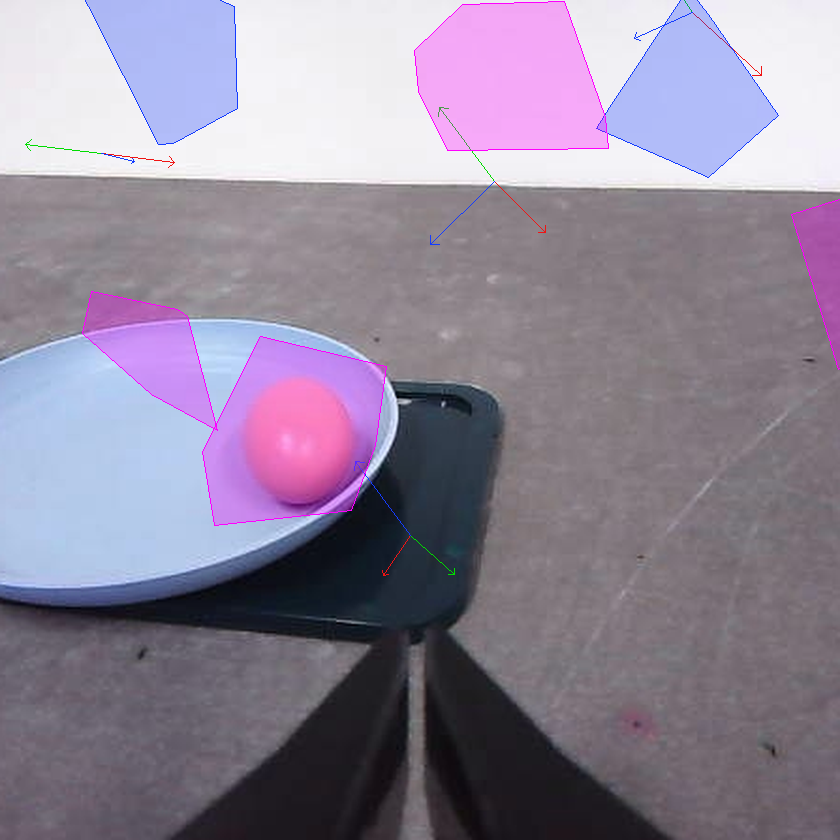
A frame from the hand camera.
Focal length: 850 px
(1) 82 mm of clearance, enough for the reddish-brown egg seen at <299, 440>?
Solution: yes
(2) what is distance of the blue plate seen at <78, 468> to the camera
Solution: 364 mm
